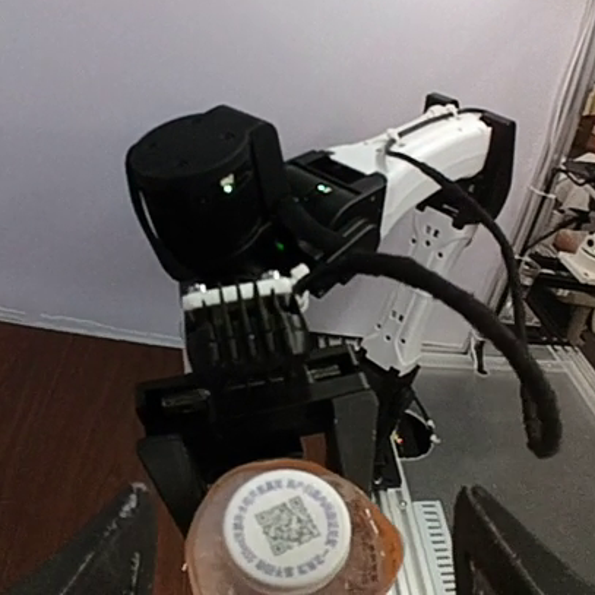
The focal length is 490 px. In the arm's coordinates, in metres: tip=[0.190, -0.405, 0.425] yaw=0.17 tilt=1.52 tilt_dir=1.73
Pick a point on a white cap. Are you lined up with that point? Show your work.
White cap: pixel (288, 522)
Spot straight below the gripper: (301, 524)
Error right in the picture ≈ -0.003 m
Error up in the picture ≈ 0.001 m
Picture right, in the arm's axes = (cos(yaw), sin(yaw)) = (cos(0.17), sin(0.17)) = (0.986, 0.169)
Picture up, in the arm's axes = (-sin(yaw), cos(yaw)) = (-0.169, 0.986)
Move = error right * picture right + error up * picture up = -0.003 * (0.986, 0.169) + 0.001 * (-0.169, 0.986) = (-0.003, 0.000) m
New position = tip + move = (0.190, -0.405) + (-0.003, 0.000) = (0.187, -0.405) m
Distance to move = sqrt((-0.003)^2 + 0.000^2) = 0.003 m
Lined up (within 0.02 m)? 0.003 < 0.02, so yes
